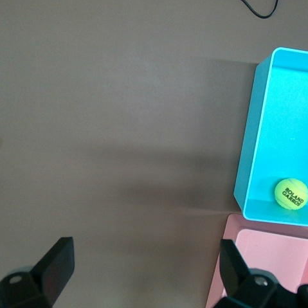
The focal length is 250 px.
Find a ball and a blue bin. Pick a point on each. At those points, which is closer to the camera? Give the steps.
Ball: at (291, 193), depth ≈ 53.1 cm
Blue bin: at (251, 159), depth ≈ 48.2 cm
Compare the depths: 48.2 < 53.1
Answer: blue bin
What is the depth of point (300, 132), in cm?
55.8
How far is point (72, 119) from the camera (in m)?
0.545
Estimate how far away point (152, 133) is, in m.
0.553
